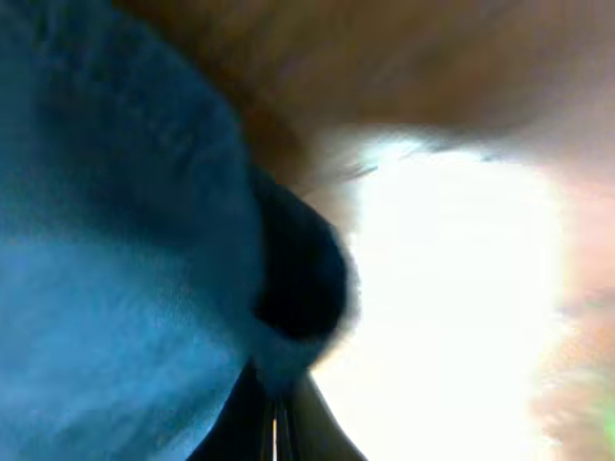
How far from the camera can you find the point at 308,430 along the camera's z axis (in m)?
0.062

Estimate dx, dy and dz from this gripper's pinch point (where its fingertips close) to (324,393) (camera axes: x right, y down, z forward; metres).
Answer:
(0.014, 0.019, 0.041)

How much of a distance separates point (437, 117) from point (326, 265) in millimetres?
42

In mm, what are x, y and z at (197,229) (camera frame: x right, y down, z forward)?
(-27, 0, 99)

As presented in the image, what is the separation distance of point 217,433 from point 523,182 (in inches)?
2.89

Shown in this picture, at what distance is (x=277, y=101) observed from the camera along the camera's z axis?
0.081 meters

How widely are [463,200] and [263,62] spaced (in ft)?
0.162

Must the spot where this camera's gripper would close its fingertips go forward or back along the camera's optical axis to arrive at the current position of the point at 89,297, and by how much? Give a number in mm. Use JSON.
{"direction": "forward", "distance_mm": 21}

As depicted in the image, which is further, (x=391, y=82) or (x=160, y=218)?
(x=160, y=218)

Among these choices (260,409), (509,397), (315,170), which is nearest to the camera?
(260,409)

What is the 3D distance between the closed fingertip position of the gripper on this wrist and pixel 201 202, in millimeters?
44

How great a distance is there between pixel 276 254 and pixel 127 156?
4.1 centimetres

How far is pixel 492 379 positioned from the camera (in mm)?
123

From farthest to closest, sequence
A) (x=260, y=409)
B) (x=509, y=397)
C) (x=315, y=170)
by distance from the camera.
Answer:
(x=509, y=397) > (x=315, y=170) > (x=260, y=409)

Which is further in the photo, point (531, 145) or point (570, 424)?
point (570, 424)

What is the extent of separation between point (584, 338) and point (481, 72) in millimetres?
76

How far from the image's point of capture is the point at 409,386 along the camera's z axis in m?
0.130

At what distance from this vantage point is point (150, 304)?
0.114 meters

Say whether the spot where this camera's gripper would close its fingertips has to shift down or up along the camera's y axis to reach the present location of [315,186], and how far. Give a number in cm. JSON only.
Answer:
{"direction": "up", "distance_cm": 4.4}

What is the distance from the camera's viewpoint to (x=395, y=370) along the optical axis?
126mm

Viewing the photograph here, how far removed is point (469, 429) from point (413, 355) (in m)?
0.042

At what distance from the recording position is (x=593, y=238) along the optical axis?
0.092 metres

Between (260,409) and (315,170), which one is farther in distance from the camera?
(315,170)

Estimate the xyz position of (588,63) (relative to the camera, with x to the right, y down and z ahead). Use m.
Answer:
(0.047, -0.028, 0.073)

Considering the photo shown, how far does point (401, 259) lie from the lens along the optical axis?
0.101 metres

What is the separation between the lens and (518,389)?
0.410 feet

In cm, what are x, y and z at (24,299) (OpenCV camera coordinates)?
(-8.5, 2.1, 11.8)
